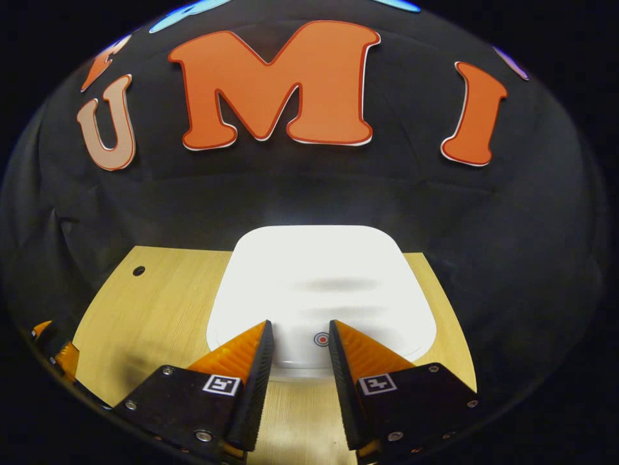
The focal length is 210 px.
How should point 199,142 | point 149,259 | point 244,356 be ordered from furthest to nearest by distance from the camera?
point 149,259 > point 199,142 > point 244,356

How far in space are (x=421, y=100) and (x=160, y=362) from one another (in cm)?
83.0

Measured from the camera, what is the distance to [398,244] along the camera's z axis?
56.3 centimetres

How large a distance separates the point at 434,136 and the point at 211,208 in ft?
1.75

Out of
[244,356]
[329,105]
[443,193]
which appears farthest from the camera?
[443,193]

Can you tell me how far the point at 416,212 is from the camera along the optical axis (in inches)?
18.07

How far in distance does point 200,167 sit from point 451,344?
0.75 metres

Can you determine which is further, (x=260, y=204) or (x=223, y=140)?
(x=260, y=204)

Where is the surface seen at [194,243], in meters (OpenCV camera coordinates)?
(-0.372, 0.040, 0.593)

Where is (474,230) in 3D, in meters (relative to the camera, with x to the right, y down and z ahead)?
(0.503, -0.012, 0.479)

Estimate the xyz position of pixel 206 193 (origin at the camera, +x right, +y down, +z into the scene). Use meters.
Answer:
(-0.237, -0.105, 0.430)

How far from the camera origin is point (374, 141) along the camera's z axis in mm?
328

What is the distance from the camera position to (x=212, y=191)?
1.397ft

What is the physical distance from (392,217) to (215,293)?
20.23 inches

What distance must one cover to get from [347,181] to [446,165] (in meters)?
0.23

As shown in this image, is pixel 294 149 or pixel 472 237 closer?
pixel 294 149

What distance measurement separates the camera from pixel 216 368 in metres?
0.07

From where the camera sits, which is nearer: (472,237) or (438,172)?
(438,172)

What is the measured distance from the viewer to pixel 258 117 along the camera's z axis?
29.1cm

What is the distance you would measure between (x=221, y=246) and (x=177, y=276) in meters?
0.19

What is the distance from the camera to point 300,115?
0.955 feet

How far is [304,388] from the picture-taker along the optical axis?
12.06 inches

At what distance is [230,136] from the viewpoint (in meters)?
0.32
